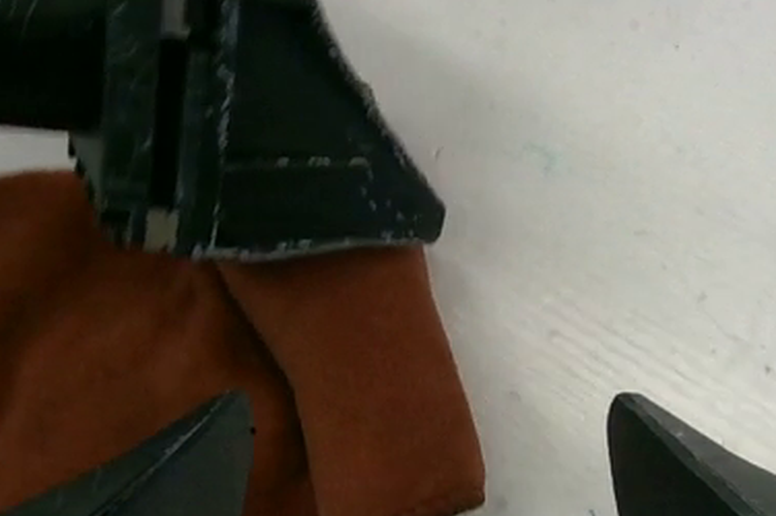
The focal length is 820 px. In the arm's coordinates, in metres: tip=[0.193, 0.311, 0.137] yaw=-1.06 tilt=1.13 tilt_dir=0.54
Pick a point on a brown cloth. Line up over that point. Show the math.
Brown cloth: at (62, 343)
Spot straight below the gripper: (445, 453)
Offset right in the picture ≈ -0.128 m
Offset up in the picture ≈ 0.038 m
Picture right, in the arm's axes = (cos(yaw), sin(yaw)) = (cos(-1.06), sin(-1.06)) = (0.489, -0.872)
Picture up, in the arm's axes = (-sin(yaw), cos(yaw)) = (0.872, 0.489)
Move = offset right × picture right + offset up × picture up = -0.128 × (0.489, -0.872) + 0.038 × (0.872, 0.489) = (-0.029, 0.130) m
Target = tip + move = (0.193, 0.311) + (-0.029, 0.130) = (0.164, 0.441) m
Length of the move = √((-0.029)² + 0.130²) = 0.133 m
Lined up before the move (within 0.02 m)? 0.133 ≥ 0.02, so no
